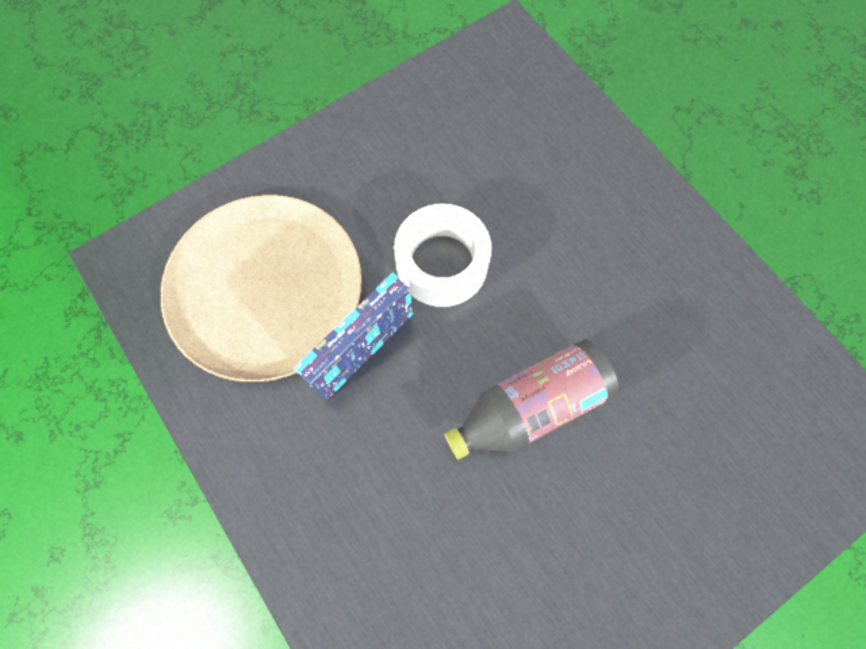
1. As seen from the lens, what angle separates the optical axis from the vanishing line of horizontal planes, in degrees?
72 deg
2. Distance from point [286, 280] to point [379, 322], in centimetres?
15.8 centimetres
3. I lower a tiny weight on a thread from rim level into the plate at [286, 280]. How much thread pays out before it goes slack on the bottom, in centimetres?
1.3 centimetres
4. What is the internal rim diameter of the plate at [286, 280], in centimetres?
23.0 centimetres
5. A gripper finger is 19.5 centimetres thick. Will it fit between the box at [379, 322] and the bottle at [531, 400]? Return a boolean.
false
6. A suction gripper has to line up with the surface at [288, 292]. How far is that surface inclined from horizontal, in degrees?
0 deg
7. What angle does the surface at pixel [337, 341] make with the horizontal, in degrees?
0 deg
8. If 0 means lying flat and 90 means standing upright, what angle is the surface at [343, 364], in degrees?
90 deg
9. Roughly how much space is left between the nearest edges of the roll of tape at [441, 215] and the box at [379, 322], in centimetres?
1.7 centimetres
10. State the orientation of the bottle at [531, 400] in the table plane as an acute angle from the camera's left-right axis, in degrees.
28 deg
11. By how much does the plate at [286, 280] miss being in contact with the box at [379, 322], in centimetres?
1.0 centimetres
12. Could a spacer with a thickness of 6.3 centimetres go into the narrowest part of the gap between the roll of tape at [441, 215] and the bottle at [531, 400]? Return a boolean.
true
